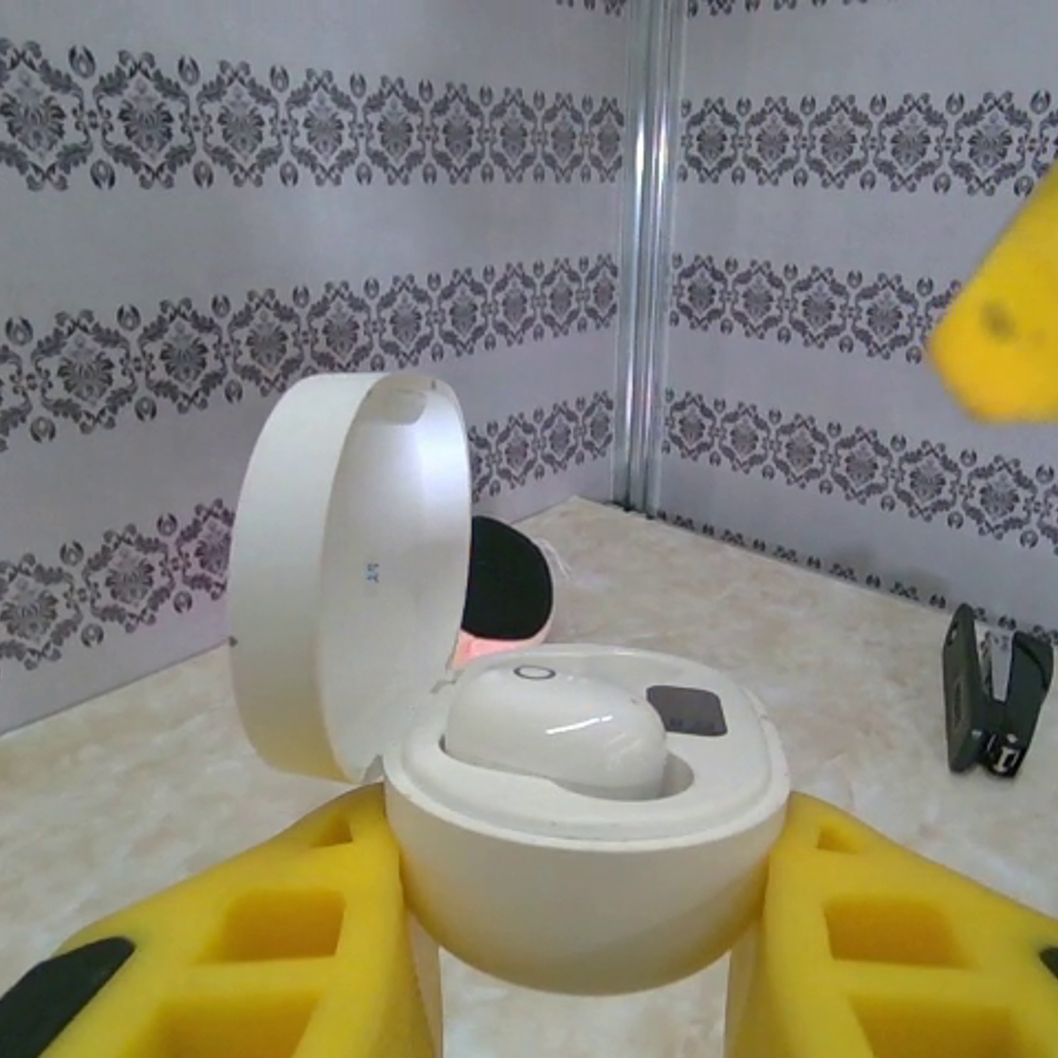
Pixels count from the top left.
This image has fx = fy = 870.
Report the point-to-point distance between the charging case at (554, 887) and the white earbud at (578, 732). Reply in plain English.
A string stretched from the charging case at (554, 887) to the white earbud at (578, 732) would measure 1.5 centimeters.

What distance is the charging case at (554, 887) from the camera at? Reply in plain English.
The camera is separated from the charging case at (554, 887) by 7.4 centimeters.

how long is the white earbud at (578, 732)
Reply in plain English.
The maximum extent of the white earbud at (578, 732) is roughly 2.2 centimeters.

